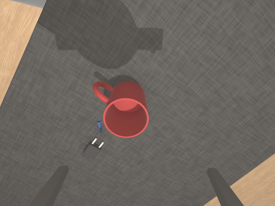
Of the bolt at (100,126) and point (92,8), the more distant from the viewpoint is the bolt at (100,126).
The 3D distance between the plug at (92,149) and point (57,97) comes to 0.145 m.
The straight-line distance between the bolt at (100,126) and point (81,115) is 0.049 m.
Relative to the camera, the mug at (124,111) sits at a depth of 0.351 m.
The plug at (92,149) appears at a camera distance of 0.379 m.
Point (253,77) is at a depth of 0.329 m.
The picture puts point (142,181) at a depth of 0.447 m.
